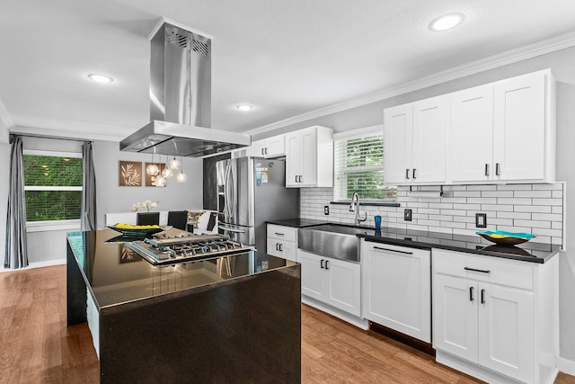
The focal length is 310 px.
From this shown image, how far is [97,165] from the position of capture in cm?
563

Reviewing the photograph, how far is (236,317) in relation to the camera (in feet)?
4.65

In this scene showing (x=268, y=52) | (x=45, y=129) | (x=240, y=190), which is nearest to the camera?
(x=268, y=52)

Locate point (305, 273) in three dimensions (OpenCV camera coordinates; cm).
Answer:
(21, 94, 352)

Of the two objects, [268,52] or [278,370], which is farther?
[268,52]

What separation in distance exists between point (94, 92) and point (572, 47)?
451 cm

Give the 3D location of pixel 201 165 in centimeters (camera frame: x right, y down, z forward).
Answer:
(-199, -60, 707)

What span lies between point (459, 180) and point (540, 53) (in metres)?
1.15

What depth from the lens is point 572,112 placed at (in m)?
2.25

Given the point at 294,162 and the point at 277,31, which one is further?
the point at 294,162

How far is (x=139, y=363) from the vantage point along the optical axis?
113 cm

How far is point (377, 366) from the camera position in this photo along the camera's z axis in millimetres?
2305

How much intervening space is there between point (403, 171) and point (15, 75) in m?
3.86

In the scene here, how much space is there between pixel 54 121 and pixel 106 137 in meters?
0.86

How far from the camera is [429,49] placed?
2.46 metres

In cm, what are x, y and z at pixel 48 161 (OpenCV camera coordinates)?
(-412, -53, 525)

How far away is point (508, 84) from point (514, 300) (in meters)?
1.51

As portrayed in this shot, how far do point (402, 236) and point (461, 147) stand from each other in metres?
0.90

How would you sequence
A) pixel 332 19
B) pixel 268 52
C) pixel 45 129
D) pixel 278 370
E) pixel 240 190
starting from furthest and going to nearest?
1. pixel 45 129
2. pixel 240 190
3. pixel 268 52
4. pixel 332 19
5. pixel 278 370

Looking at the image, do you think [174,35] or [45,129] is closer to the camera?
[174,35]

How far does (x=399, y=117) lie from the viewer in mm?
2895

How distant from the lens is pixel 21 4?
186 cm

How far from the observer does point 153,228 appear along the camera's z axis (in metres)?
2.75
